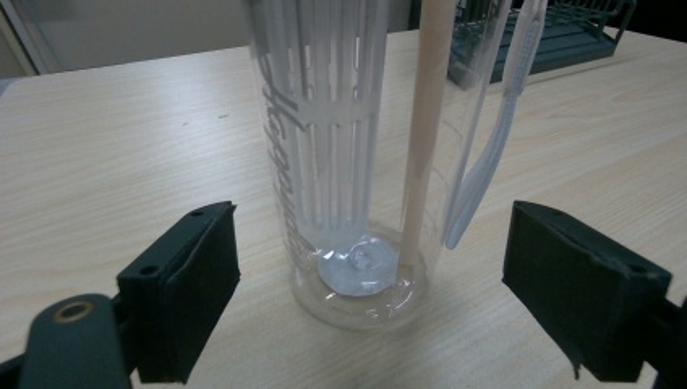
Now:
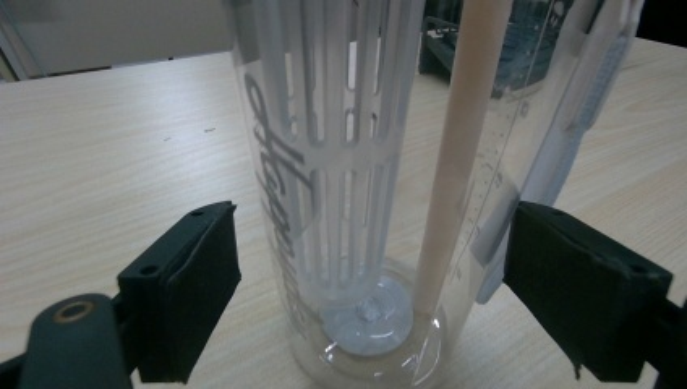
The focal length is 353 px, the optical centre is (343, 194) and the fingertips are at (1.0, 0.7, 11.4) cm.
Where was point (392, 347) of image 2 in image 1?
[379, 290]
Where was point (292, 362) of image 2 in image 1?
[293, 301]
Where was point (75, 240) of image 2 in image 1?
[107, 206]
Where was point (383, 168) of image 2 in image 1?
[362, 123]
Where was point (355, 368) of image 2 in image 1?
[346, 306]
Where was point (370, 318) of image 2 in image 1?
[360, 267]
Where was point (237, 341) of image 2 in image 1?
[248, 284]
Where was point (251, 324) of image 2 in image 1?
[259, 272]
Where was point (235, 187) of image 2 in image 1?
[246, 164]
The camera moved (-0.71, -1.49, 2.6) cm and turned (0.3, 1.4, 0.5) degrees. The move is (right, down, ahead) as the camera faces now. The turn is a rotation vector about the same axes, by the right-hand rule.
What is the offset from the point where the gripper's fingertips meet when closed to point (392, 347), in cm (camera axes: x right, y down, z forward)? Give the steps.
In image 1: (379, 290)
Lens distortion: small
With the camera's turn undone = (379, 290) rotated by (-0.3, -1.4, -0.5) degrees = (371, 291)
Parallax in y = 291 - 347 = -56 px
Pixels from centre = 291 - 194 = 97 px
Depth = (focal length * move down - pixels from centre * move ahead) / parallax = (353 * (-1.49) - 97 * 2.6) / (-56) = (-525.97 - 252.2) / (-56) = -778.17 / (-56) = 13.9 cm
Right of the camera = (x - centre x) * depth / focal length = (392 - 343) * 13.9 / 353 = 1.9 cm
Down from the camera = (y - centre y) * depth / focal length = (347 - 194) * 13.9 / 353 = 6.0 cm
From the fingertips = (right, down, depth) - fingertips = (1.9, 6.0, 13.9) - (1.0, 0.7, 11.4) = (0.9, 5.3, 2.5) cm
Between the fingers? no
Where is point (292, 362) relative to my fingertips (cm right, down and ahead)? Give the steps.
In image 1: (293, 301)
Lens distortion: small
With the camera's turn undone = (293, 301) rotated by (-0.3, -1.4, -0.5) degrees = (285, 304)
Parallax in y = 304 - 362 = -58 px
Pixels from centre = 304 - 194 = 110 px
Depth = (focal length * move down - pixels from centre * move ahead) / parallax = (353 * (-1.49) - 110 * 2.6) / (-58) = (-525.97 - 286) / (-58) = -811.97 / (-58) = 14.0 cm
Right of the camera = (x - centre x) * depth / focal length = (292 - 343) * 14.0 / 353 = -2.0 cm
Down from the camera = (y - centre y) * depth / focal length = (362 - 194) * 14.0 / 353 = 6.7 cm
From the fingertips = (right, down, depth) - fingertips = (-2.0, 6.7, 14.0) - (1.0, 0.7, 11.4) = (-3.0, 6.0, 2.6) cm
Between the fingers? no
